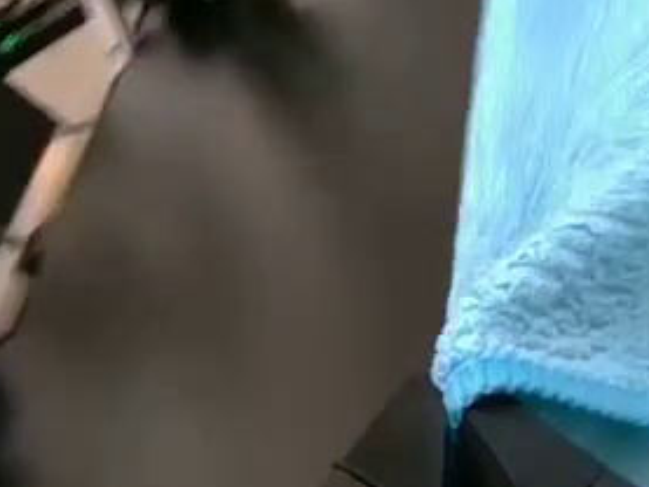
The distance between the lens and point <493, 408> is 88 mm.
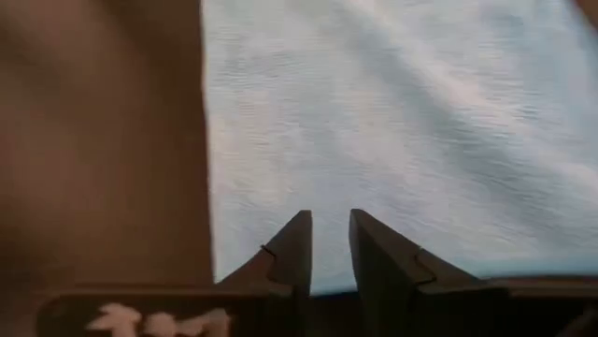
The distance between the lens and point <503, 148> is 148 mm.
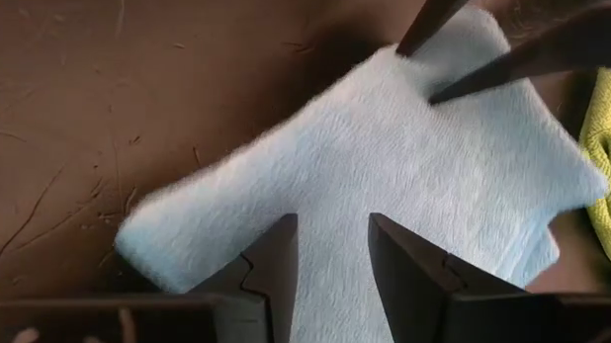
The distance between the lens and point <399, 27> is 173 mm.
